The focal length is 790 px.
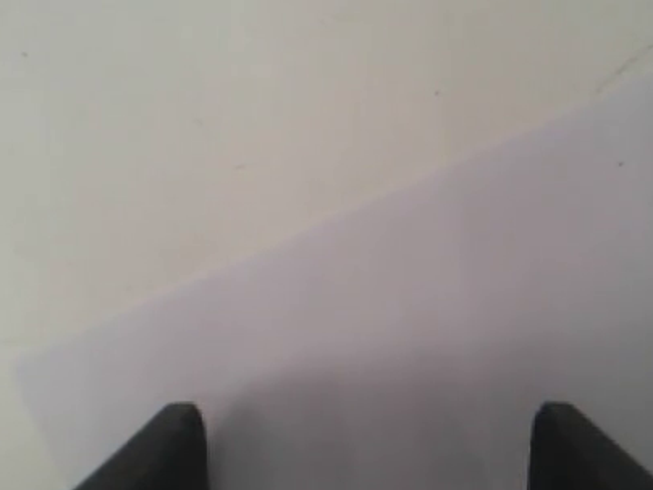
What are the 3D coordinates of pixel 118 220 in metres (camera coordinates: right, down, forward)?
(-0.033, -0.004, 0.130)

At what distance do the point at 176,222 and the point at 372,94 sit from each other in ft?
0.128

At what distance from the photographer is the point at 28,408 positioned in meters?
0.126

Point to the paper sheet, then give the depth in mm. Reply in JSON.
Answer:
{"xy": [490, 269], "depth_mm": 135}

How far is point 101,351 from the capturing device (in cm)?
12.8

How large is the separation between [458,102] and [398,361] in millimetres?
45

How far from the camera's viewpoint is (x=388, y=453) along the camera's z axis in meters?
0.131

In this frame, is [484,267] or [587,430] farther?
[484,267]

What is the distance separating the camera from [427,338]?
13.3cm

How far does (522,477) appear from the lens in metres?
0.133

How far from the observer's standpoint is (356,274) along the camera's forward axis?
0.133 meters

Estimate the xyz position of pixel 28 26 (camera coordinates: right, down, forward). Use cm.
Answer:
(-4.8, -3.5, 13.1)

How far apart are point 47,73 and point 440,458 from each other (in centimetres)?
9.0

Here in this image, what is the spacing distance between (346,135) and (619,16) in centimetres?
5.3

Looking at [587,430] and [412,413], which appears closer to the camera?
[587,430]

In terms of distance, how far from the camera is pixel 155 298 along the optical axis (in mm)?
129

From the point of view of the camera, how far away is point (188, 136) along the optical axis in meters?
0.132
